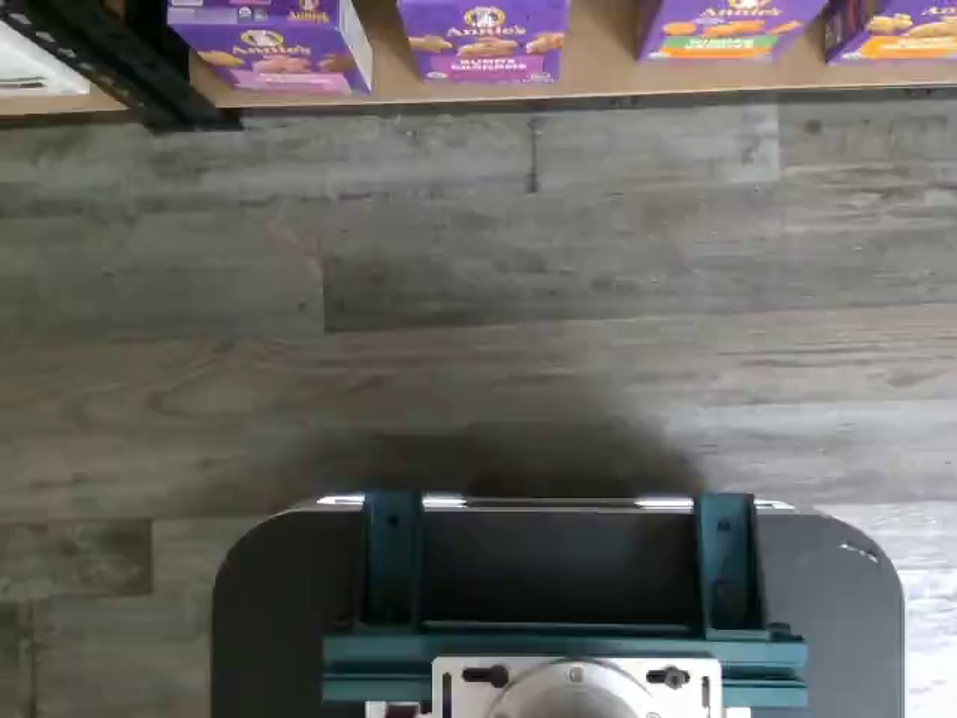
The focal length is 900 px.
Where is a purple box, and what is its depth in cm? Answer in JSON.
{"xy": [464, 41], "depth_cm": 80.0}
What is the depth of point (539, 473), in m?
0.982
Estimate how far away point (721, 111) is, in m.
0.986
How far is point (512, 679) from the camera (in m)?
0.585
